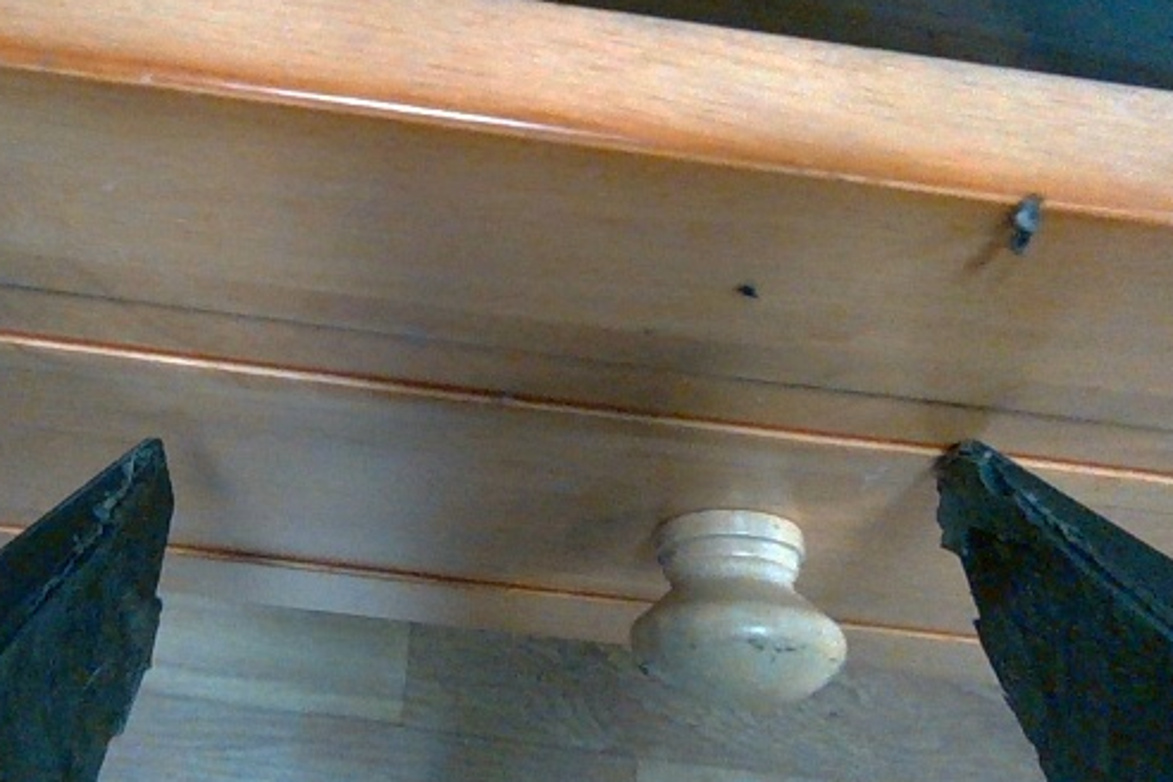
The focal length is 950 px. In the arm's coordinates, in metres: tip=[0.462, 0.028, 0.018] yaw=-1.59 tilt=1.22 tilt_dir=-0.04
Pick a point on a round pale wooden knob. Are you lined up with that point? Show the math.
Round pale wooden knob: pixel (740, 604)
Where the gripper would land if lowered vertically: (540, 462)
Gap right in the picture ≈ 0.021 m
Gap up in the picture ≈ -0.013 m
Picture right, in the arm's axes = (cos(yaw), sin(yaw)) = (cos(-1.59), sin(-1.59)) = (-0.019, -1.000)
Picture up, in the arm's axes = (-sin(yaw), cos(yaw)) = (1.000, -0.019)
Move = gap right * picture right + gap up * picture up = 0.021 * (-0.019, -1.000) + (-0.013) * (1.000, -0.019) = (-0.013, -0.021) m
Target = tip + move = (0.462, 0.028) + (-0.013, -0.021) = (0.449, 0.007) m
Length of the move = sqrt((-0.013)^2 + (-0.021)^2) = 0.025 m
Lined up (within 0.02 m)? 0.025 >= 0.02, so no
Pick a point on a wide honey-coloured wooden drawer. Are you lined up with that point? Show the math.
Wide honey-coloured wooden drawer: pixel (420, 144)
Where the gripper would land if lowered vertically: (540, 462)
Gap right in the picture ≈ -0.014 m
Gap up in the picture ≈ 0.001 m
Picture right, in the arm's axes = (cos(yaw), sin(yaw)) = (cos(-1.59), sin(-1.59)) = (-0.019, -1.000)
Picture up, in the arm's axes = (-sin(yaw), cos(yaw)) = (1.000, -0.019)
Move = gap right * picture right + gap up * picture up = -0.014 * (-0.019, -1.000) + 0.001 * (1.000, -0.019) = (0.001, 0.014) m
Target = tip + move = (0.462, 0.028) + (0.001, 0.014) = (0.463, 0.042) m
Length of the move = sqrt(0.001^2 + 0.014^2) = 0.014 m
Lined up (within 0.02 m)? 0.014 < 0.02, so yes
